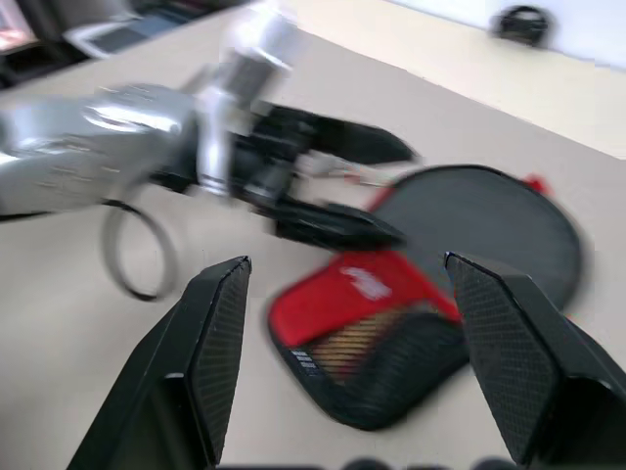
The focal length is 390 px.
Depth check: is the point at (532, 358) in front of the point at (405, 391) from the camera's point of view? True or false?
True
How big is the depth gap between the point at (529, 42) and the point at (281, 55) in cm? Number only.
37.3
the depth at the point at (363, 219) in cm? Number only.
24.8
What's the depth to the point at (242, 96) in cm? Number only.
22.8
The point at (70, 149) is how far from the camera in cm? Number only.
21.3
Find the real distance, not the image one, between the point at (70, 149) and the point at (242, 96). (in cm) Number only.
10.1
